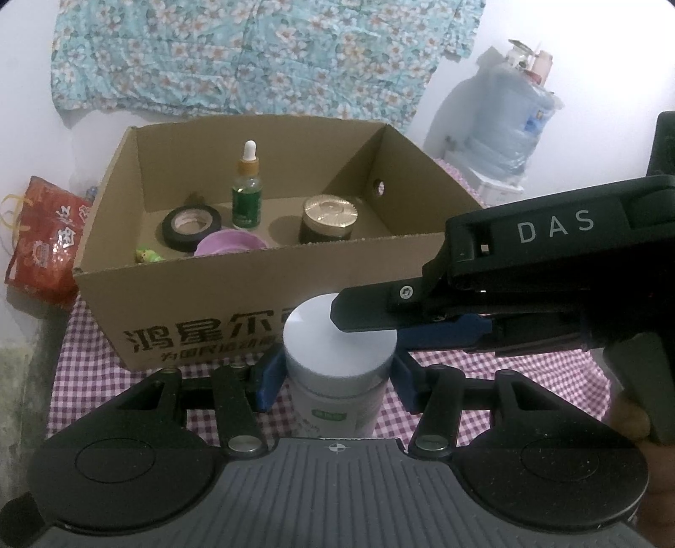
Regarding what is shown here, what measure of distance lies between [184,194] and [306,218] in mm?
145

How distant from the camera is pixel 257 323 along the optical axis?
19.3 centimetres

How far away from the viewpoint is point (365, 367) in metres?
0.111

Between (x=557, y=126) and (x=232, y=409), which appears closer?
(x=232, y=409)

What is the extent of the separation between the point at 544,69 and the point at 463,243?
1188 mm

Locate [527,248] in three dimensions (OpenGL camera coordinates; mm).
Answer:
(44, 6, -62)

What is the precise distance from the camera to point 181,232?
273 millimetres

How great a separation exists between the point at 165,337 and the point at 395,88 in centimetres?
100.4

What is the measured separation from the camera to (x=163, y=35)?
1.848 ft

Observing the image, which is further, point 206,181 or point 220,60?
point 220,60

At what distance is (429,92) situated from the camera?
2.999 feet

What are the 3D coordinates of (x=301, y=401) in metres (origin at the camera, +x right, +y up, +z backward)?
(-0.016, -0.055, -0.127)

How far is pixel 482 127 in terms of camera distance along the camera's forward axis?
3.066ft

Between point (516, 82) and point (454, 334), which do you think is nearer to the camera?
point (454, 334)

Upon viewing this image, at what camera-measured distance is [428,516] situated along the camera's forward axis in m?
0.039

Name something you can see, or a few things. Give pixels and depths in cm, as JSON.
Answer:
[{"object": "gold jar lid", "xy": [330, 210], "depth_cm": 30.0}, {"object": "cardboard box", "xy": [262, 290], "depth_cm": 17.1}]

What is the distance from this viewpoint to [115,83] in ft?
2.005

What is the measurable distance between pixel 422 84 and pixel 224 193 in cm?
87.1
